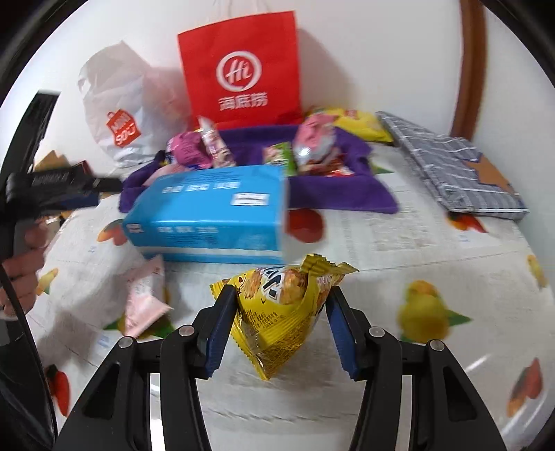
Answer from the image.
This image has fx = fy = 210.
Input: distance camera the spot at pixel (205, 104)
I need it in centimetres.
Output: 35.3
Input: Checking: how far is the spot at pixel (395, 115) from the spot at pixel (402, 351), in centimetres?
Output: 57.3
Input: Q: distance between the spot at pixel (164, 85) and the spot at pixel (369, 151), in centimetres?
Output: 45.4
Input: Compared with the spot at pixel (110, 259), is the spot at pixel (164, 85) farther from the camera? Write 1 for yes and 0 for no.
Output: 1
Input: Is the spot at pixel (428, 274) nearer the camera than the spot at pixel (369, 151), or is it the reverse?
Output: spot at pixel (428, 274)
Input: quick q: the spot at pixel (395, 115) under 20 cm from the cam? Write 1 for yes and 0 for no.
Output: 0
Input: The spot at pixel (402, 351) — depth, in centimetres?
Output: 6.1
